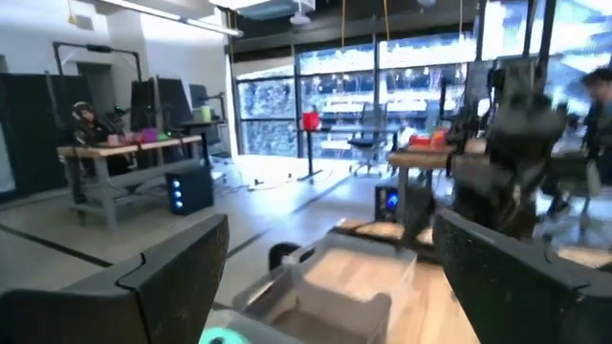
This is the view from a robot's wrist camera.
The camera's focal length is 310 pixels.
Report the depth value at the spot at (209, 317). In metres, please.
Around 0.40 m
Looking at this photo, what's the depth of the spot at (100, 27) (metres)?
Around 4.60 m
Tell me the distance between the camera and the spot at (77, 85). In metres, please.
Around 4.38 m
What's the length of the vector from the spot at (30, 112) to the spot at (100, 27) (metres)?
Around 1.58 m
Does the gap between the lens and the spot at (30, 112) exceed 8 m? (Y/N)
N
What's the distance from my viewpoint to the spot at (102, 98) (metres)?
Around 4.64 m
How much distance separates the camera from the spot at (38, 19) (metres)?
Around 4.07 m
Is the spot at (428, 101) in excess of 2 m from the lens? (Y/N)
Y
